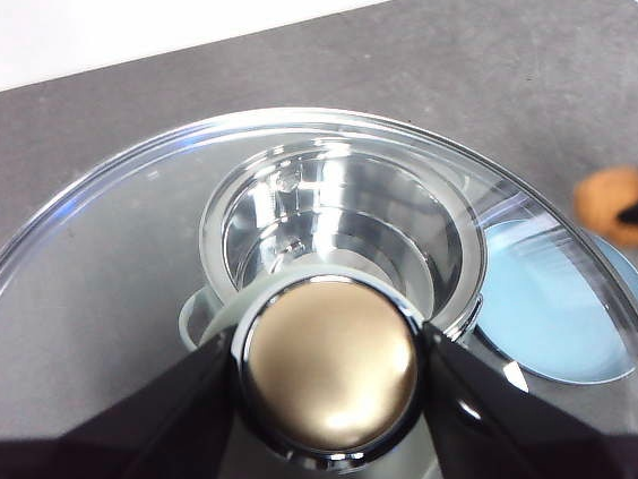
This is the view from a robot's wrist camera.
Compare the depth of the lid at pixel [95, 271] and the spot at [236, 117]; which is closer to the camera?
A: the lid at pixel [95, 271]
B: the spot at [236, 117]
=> B
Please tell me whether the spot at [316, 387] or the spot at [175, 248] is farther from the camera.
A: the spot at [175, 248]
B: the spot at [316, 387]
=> A
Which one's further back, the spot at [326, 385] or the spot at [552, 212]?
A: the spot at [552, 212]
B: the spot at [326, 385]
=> A
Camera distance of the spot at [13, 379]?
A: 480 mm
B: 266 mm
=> A
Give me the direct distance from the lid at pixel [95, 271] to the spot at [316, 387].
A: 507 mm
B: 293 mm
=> A
